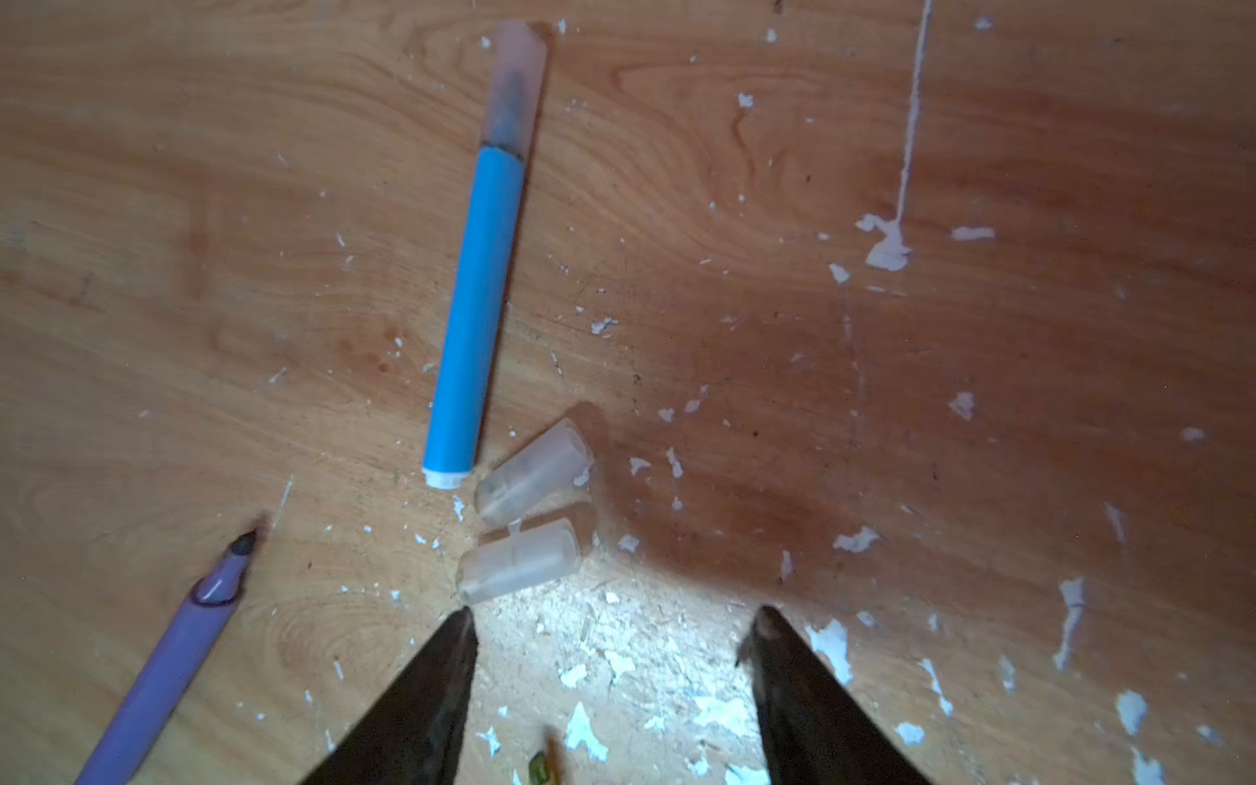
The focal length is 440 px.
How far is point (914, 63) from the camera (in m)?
0.122
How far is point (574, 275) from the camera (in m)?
0.142
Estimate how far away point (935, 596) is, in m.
0.120
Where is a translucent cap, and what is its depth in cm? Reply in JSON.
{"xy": [521, 47], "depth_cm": 13.6}
